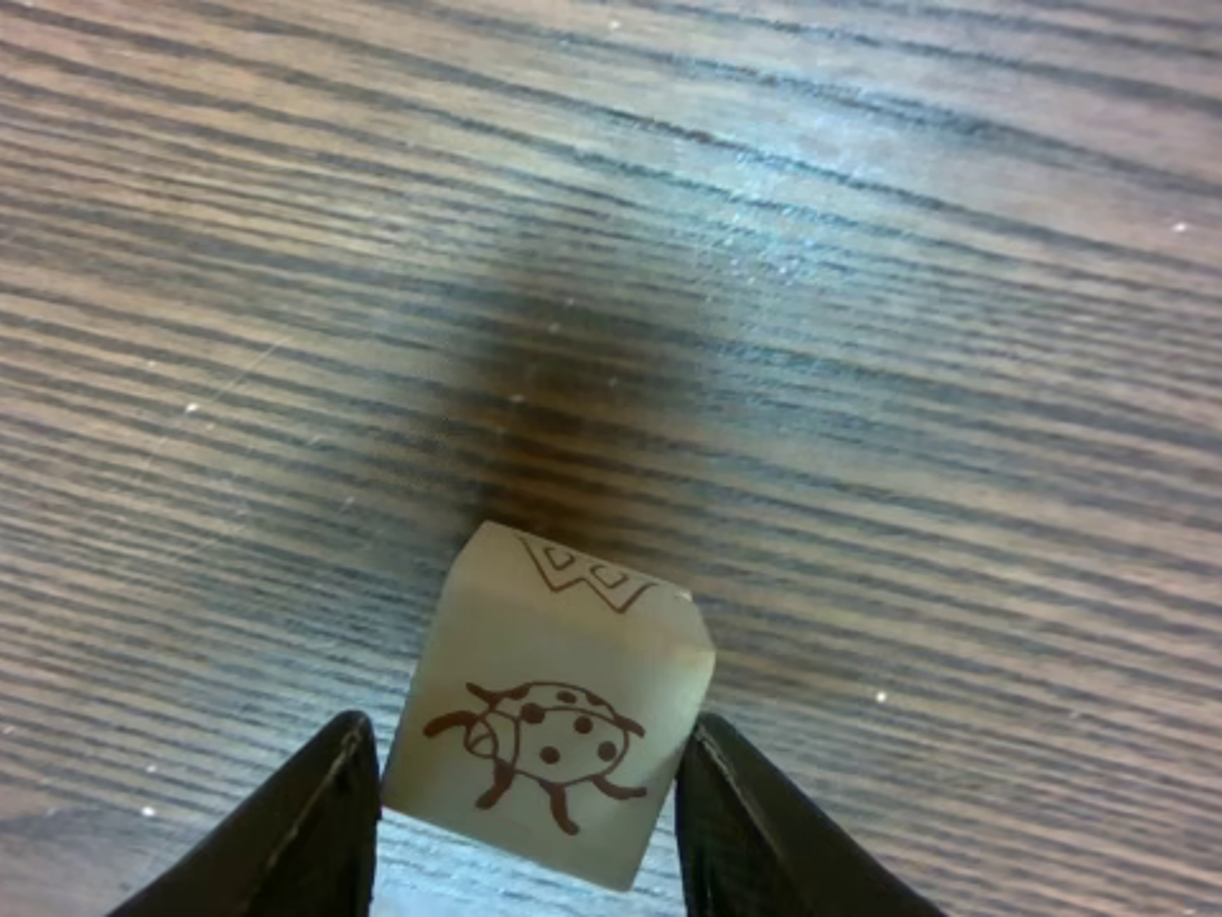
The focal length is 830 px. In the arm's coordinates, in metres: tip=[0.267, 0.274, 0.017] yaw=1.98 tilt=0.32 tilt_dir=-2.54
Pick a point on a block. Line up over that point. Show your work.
Block: at (563, 676)
Going straight down, the gripper lands at: (523, 758)
Gap right in the picture ≈ 0.004 m
Gap up in the picture ≈ 0.012 m
Picture right, in the arm's axes = (cos(yaw), sin(yaw)) = (cos(1.98), sin(1.98)) = (-0.398, 0.917)
Picture up, in the arm's axes = (-sin(yaw), cos(yaw)) = (-0.917, -0.398)
Move = gap right * picture right + gap up * picture up = 0.004 * (-0.398, 0.917) + 0.012 * (-0.917, -0.398) = (-0.013, -0.001) m
Goal = tip + move = (0.267, 0.274) + (-0.013, -0.001) = (0.254, 0.273) m
Distance to move = sqrt((-0.013)^2 + (-0.001)^2) = 0.013 m
Lined up before moving (within 0.02 m)? 0.013 < 0.02, so yes
